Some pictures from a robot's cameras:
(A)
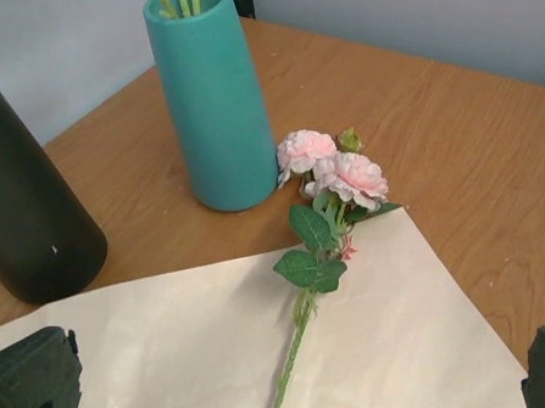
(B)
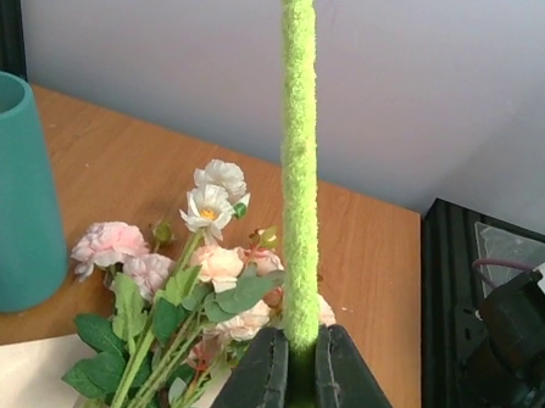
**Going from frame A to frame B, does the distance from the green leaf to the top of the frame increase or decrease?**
Increase

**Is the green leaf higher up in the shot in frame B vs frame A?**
No

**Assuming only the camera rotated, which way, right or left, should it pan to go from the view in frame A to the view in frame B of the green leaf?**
Right

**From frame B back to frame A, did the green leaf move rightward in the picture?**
Yes

